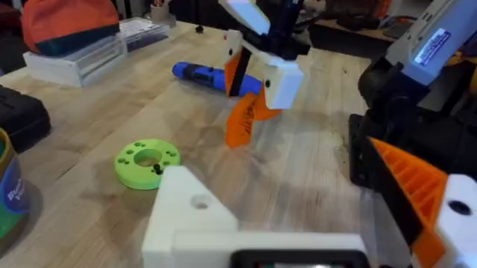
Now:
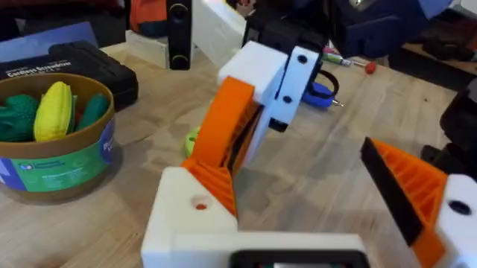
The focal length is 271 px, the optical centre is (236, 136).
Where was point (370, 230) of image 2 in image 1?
[315, 206]
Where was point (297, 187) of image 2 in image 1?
[242, 184]
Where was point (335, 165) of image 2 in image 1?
[275, 152]
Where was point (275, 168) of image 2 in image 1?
[216, 170]
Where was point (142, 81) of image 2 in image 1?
[55, 107]
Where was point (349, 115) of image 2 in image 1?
hidden
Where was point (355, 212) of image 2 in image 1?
[300, 194]
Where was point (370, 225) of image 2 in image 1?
[315, 202]
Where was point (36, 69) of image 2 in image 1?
out of view
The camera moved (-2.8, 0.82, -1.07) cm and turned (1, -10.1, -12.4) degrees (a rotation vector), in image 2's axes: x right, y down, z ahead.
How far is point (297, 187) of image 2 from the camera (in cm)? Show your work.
In image 1: (242, 184)
Lens distortion: small
Corrected for the turn = (242, 184) rotated by (-1, 10.1, 12.4) degrees = (279, 195)
Parallax in x = 279 - 297 = -18 px
Pixels from centre = 279 - 236 = 43 px
Depth = (focal length · move right - pixels from centre · move ahead) / parallax = (271 · (-2.8) - 43 · (-1.07)) / (-18) = (-758.8 - (-46.01)) / (-18) = -712.79 / (-18) = 39.6 cm
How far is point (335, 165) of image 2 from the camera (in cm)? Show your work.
In image 1: (275, 152)
Lens distortion: small
Corrected for the turn = (275, 152) rotated by (-1, 10.1, 12.4) degrees = (320, 171)
Parallax in x = 320 - 335 = -15 px
Pixels from centre = 320 - 236 = 84 px
Depth = (focal length · move right - pixels from centre · move ahead) / parallax = (271 · (-2.8) - 84 · (-1.07)) / (-15) = (-758.8 - (-89.88)) / (-15) = -668.92 / (-15) = 44.6 cm
